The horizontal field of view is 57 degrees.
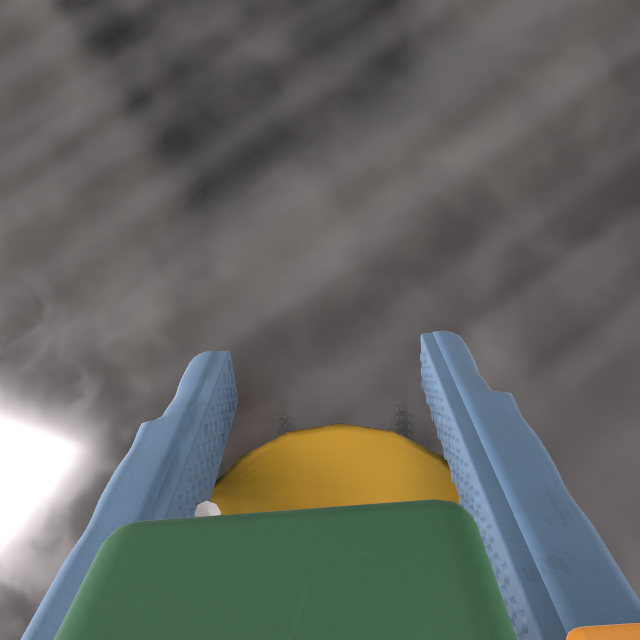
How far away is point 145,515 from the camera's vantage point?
0.329ft

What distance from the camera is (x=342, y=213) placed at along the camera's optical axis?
0.263 meters

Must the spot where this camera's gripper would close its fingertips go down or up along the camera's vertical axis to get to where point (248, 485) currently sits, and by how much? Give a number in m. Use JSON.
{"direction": "down", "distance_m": 0.025}

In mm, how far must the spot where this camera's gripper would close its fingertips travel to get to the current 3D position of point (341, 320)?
83

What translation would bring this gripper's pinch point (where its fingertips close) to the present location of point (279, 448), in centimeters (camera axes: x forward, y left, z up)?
(-2.8, 1.2, -1.7)

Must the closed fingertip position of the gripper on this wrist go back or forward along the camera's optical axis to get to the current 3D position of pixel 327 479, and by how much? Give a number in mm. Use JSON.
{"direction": "back", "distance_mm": 31}

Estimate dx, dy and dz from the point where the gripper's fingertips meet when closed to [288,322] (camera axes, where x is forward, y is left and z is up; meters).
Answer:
(0.083, 0.016, 0.013)

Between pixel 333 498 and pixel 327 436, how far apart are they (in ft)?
0.047

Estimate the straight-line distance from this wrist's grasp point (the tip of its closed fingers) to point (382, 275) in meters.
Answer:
0.095

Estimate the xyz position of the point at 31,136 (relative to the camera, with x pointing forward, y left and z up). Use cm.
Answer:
(28.4, 13.9, 8.9)

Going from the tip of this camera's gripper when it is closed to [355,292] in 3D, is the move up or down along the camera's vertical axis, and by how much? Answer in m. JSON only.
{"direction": "up", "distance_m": 0.026}

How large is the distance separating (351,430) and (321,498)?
0.017 metres

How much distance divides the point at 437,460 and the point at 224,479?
50 mm

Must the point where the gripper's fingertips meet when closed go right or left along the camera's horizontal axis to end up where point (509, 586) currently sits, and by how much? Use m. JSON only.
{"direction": "right", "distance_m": 0.025}

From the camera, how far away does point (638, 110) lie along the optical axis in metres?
0.266

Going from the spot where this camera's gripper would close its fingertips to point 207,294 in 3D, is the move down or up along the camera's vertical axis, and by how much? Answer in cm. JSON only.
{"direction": "up", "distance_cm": 2.5}

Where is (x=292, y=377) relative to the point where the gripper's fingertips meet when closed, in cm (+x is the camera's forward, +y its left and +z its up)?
(7.7, 1.4, -1.0)

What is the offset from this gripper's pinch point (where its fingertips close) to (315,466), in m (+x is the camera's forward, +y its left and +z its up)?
(-0.030, 0.003, -0.021)

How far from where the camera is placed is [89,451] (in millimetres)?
243

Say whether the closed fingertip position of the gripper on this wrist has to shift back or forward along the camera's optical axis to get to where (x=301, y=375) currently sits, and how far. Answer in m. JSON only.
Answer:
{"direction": "forward", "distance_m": 0.077}
